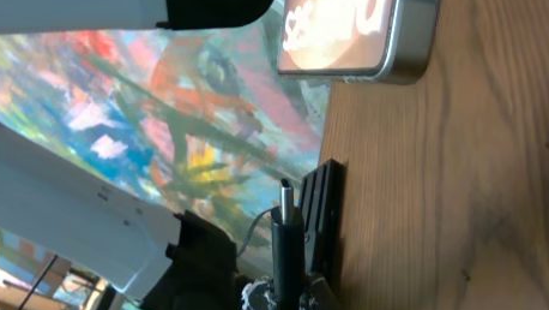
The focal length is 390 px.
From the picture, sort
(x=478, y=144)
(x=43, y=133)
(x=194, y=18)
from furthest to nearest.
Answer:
1. (x=43, y=133)
2. (x=478, y=144)
3. (x=194, y=18)

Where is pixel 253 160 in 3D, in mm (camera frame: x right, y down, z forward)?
(-59, 16, 1115)

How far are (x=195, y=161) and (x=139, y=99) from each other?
0.25m

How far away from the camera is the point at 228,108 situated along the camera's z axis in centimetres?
98.1

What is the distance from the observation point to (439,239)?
0.30m

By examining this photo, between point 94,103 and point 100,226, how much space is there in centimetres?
88.1

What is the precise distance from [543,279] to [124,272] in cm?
27.6

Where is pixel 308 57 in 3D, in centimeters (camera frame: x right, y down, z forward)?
(1.0, -2.7, 10.9)

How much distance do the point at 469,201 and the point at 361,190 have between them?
144mm

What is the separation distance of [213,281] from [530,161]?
24.9cm

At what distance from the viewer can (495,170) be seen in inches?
11.36

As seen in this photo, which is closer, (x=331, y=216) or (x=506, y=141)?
(x=506, y=141)

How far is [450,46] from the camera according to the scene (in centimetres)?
41.6

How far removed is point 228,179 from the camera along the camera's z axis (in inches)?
47.55

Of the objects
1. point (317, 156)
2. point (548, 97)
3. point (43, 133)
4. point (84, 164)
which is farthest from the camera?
point (84, 164)

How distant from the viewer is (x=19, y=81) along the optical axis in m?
1.05

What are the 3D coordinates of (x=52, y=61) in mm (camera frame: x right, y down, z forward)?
(-553, -231, 973)

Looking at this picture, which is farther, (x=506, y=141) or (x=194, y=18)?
(x=506, y=141)

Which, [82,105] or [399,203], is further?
[82,105]

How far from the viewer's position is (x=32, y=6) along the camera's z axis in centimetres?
21.1

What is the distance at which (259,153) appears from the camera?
42.82 inches

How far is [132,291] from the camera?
29.0cm

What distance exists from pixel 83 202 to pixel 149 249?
57 mm
